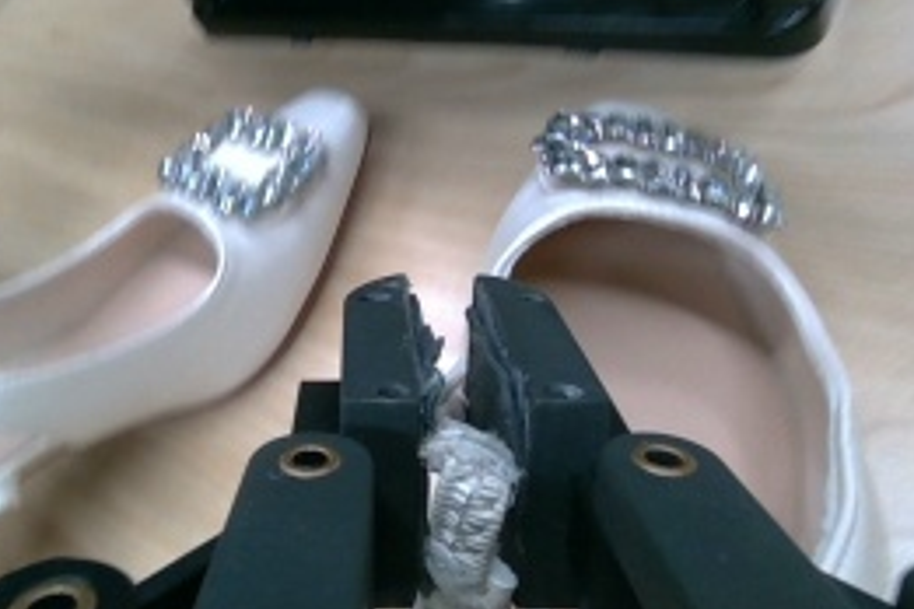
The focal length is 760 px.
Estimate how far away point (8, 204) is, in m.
0.371
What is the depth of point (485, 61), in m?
0.280
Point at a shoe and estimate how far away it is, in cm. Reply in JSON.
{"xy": [54, 323], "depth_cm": 26.2}
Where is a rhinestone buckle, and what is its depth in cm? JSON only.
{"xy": [243, 183], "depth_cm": 23.6}
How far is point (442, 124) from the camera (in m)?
0.273
